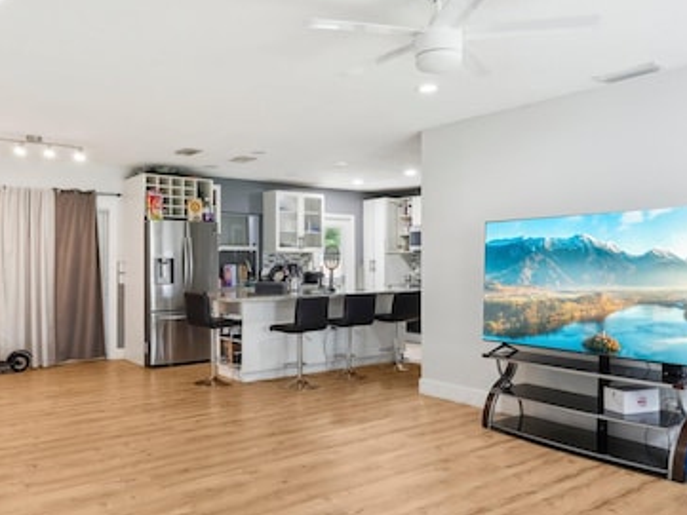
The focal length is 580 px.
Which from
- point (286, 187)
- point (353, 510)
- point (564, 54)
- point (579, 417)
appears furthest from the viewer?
point (286, 187)

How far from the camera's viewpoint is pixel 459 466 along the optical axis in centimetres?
374

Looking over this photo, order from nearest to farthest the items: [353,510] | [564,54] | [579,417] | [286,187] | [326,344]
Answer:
[353,510] < [564,54] < [579,417] < [326,344] < [286,187]

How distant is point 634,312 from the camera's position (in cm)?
387

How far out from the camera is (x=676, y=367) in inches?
153

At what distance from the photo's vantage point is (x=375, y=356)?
286 inches

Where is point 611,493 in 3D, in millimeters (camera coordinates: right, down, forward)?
(1514, 1350, 3444)

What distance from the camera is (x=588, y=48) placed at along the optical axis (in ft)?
11.8

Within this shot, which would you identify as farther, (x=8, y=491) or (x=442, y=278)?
(x=442, y=278)

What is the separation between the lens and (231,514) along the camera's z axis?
2951 millimetres

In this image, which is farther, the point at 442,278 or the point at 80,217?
the point at 80,217

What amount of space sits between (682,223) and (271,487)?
9.56 feet

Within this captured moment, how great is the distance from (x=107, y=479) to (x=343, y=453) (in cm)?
154

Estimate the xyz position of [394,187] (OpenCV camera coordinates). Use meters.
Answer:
(0.84, -1.21, 10.06)

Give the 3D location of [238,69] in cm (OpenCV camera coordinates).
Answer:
(-70, -124, 375)

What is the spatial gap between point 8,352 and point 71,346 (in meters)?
0.73

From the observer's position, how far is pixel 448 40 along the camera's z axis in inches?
106

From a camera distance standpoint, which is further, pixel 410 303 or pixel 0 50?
pixel 410 303

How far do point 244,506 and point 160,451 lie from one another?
111 centimetres

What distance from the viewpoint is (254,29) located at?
10.2ft

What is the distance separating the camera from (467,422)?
15.4 feet

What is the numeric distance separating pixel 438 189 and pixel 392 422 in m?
2.18

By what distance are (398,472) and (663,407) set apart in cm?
191
